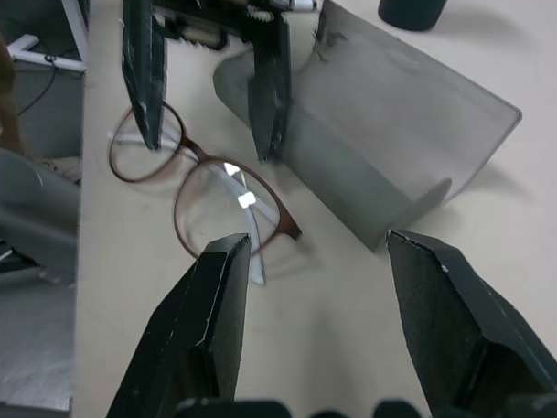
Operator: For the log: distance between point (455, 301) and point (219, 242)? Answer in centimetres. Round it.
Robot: Around 5 centimetres, point to point.
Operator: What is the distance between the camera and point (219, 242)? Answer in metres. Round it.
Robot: The camera is 0.09 metres from point (219, 242).
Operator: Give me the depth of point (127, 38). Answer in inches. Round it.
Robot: Roughly 5 inches from the viewpoint.
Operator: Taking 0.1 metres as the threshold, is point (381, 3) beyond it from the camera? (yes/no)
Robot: yes
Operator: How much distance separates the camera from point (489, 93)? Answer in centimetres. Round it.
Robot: It's roughly 14 centimetres from the lens.
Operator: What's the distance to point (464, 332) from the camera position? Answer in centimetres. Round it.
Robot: The camera is 6 centimetres from point (464, 332).
